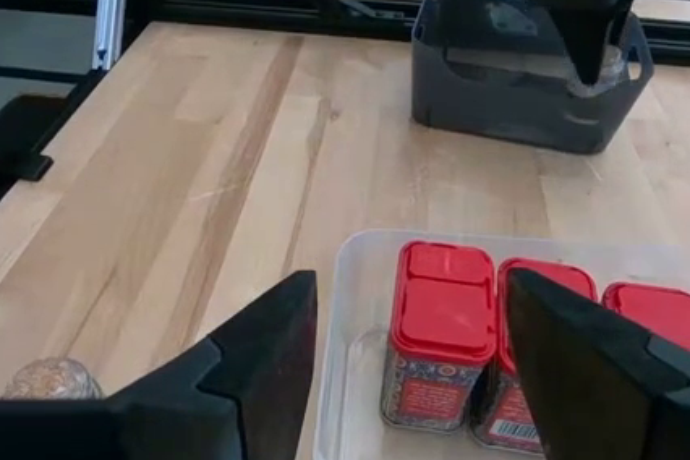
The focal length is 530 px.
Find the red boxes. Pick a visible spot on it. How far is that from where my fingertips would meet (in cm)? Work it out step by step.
Where the fingertips would meet: at (407, 289), depth ~ 10.9 cm
Red boxes: at (441, 319), depth ~ 23.7 cm
Forward = object depth - fingertip depth = 23.7 - 10.9 = 12.8 cm
Right of the fingertips ~ 2.8 cm
Down from the fingertips ~ 3.6 cm
Straight-line distance = sqrt(forward**2 + right**2 + down**2) = sqrt(12.8**2 + 2.8**2 + 3.6**2) = 13.6 cm
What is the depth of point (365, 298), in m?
0.348
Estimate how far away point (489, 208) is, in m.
0.412
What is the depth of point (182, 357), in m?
0.068
